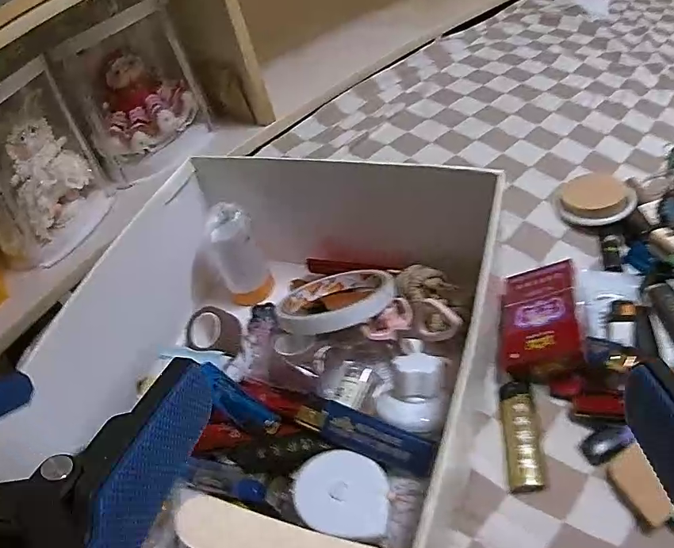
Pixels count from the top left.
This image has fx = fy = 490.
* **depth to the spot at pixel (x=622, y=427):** 0.269 m
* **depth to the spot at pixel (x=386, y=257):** 0.391 m
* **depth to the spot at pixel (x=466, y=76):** 0.646 m
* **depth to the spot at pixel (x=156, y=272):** 0.382 m
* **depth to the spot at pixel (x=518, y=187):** 0.473 m
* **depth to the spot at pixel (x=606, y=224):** 0.405 m
